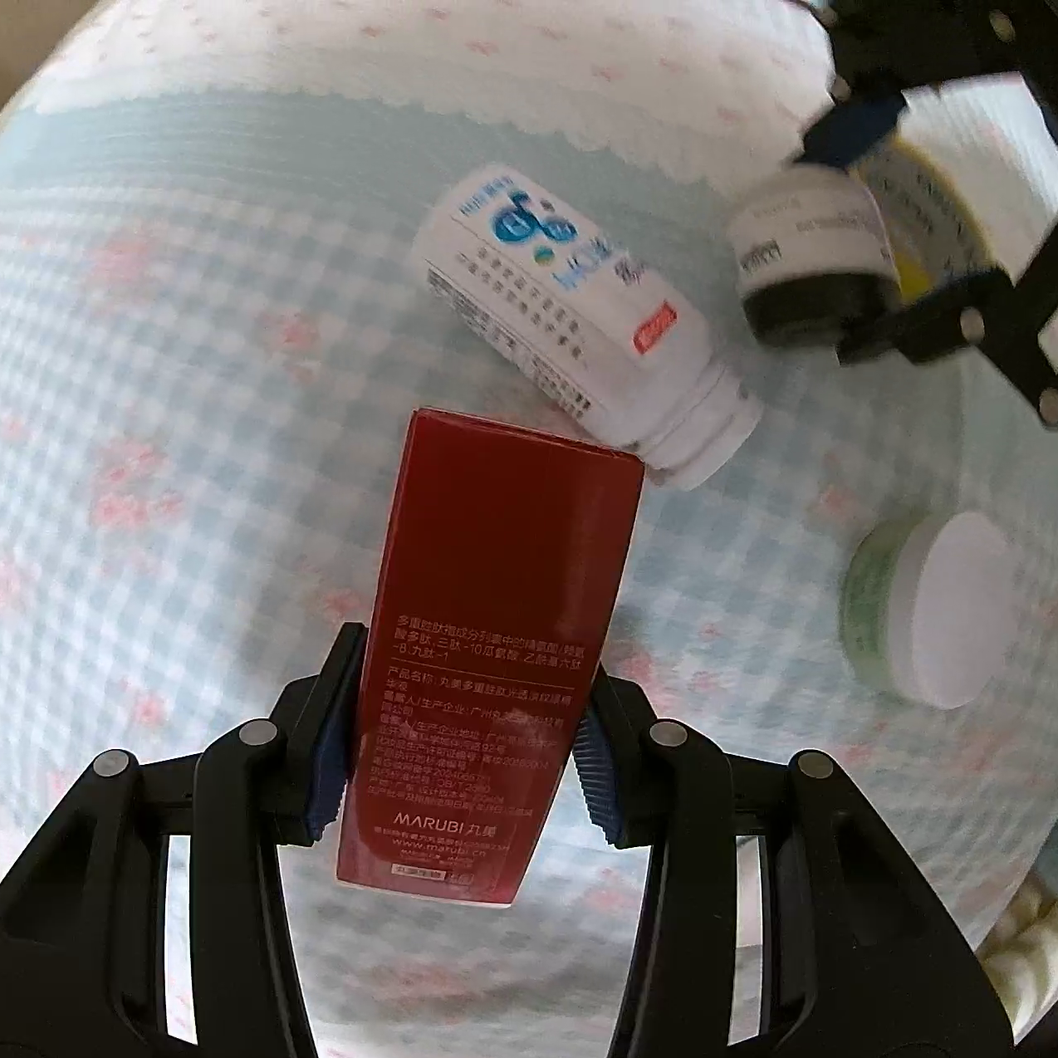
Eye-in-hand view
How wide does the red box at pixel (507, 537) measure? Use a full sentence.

A gripper closing on the red box at pixel (507, 537) needs an opening of about 4.2 centimeters.

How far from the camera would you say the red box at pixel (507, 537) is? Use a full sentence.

Seen from the camera, the red box at pixel (507, 537) lies at a depth of 8.8 centimeters.

